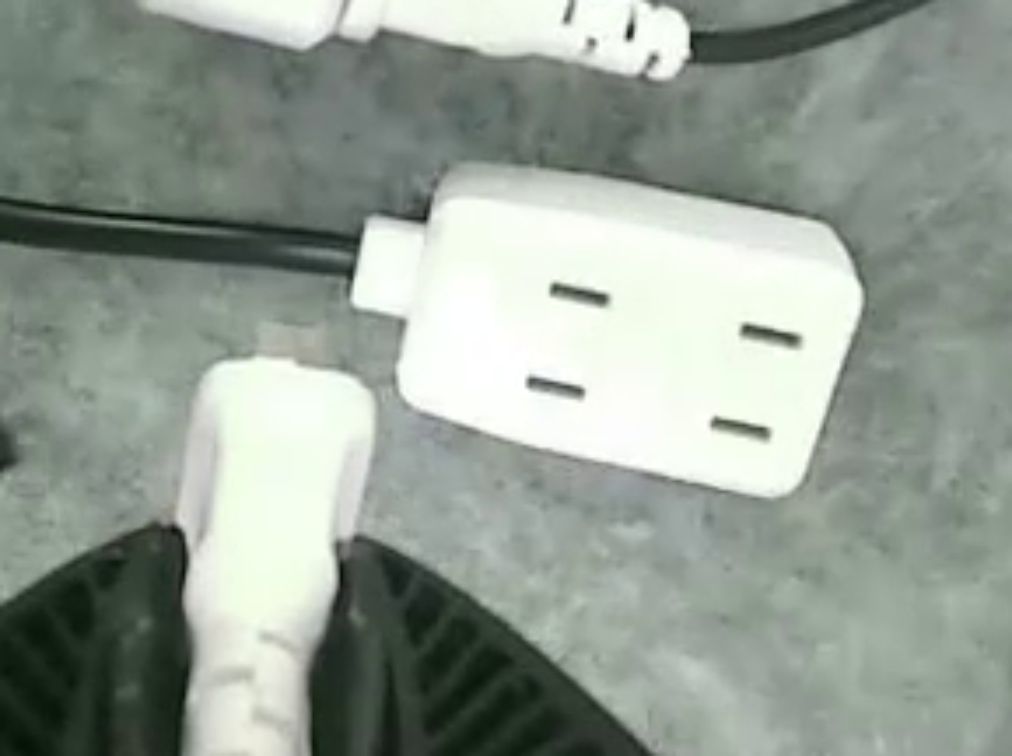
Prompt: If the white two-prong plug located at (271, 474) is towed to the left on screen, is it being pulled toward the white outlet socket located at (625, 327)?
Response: No.

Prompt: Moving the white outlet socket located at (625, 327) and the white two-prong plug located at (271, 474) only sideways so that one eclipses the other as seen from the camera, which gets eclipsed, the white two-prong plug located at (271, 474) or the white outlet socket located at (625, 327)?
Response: The white outlet socket.

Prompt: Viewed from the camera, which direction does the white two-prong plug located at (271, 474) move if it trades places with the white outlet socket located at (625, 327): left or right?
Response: Right.

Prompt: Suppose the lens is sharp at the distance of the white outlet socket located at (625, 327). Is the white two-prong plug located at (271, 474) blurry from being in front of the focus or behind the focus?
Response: In front of the focus.

